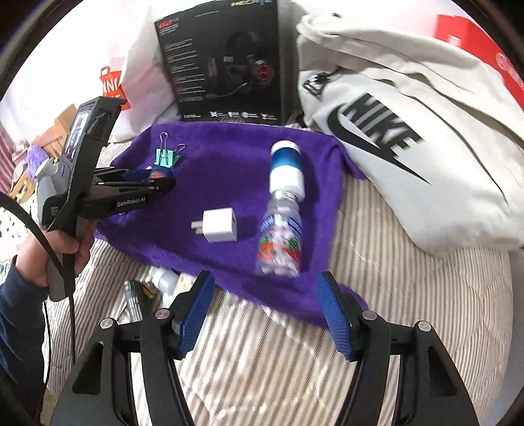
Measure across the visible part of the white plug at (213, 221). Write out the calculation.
True size ~ 3.2 cm
Edge pixels: (213, 209), (215, 242)
Size in pixels = sqrt((215 - 213)**2 + (242 - 209)**2) = 33 px
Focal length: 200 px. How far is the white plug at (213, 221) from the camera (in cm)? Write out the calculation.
Depth = focal length * true size / size in pixels = 200 * 3.2 / 33 = 19.4 cm
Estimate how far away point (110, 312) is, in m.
0.166
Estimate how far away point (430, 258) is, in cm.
17.5
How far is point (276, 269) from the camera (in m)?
0.154
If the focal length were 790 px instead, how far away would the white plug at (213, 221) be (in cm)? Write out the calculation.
Depth = focal length * true size / size in pixels = 790 * 3.2 / 33 = 76.6 cm
